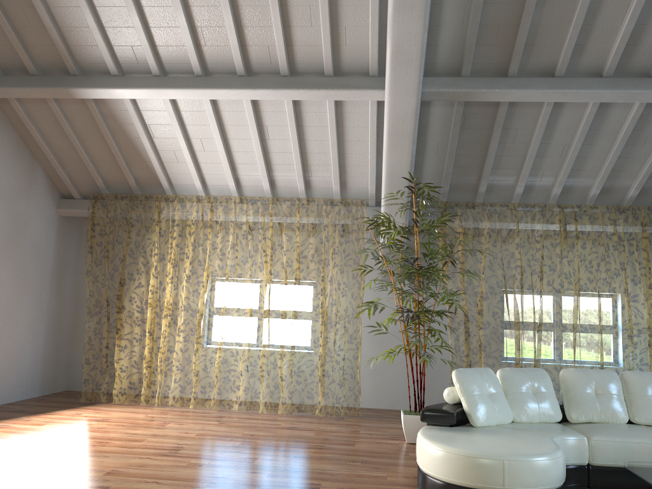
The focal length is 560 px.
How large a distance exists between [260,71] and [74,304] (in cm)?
446

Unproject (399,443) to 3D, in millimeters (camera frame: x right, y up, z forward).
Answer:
(682, -1844, 5233)

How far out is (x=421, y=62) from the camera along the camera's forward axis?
15.1 feet

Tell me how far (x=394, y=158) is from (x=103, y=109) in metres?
3.19

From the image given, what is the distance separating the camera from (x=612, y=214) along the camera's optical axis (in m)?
11.4

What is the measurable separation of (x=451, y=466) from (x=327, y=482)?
0.94 m

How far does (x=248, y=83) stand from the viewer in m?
5.42

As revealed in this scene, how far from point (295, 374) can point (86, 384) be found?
644 cm

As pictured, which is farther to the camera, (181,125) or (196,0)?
(181,125)

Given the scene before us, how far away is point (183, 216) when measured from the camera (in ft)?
51.7

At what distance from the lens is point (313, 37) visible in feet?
16.9

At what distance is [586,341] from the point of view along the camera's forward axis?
441 inches

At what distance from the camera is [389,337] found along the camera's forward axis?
7.42m

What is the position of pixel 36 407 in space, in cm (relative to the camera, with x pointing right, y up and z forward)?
(-321, -181, 627)

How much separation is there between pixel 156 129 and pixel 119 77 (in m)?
0.82

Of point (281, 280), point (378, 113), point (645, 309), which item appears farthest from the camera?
point (281, 280)

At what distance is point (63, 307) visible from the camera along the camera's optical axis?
7555mm

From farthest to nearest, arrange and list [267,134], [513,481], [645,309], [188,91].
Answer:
[645,309]
[267,134]
[188,91]
[513,481]

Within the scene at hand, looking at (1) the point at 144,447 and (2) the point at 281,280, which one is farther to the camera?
(2) the point at 281,280

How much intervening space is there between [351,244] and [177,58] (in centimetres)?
890

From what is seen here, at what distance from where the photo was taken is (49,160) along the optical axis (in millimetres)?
6779

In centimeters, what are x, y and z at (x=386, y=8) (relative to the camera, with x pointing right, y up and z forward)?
(52, 203, 485)
